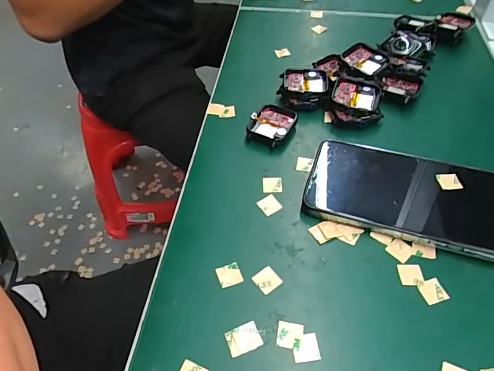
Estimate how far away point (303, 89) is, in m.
0.358
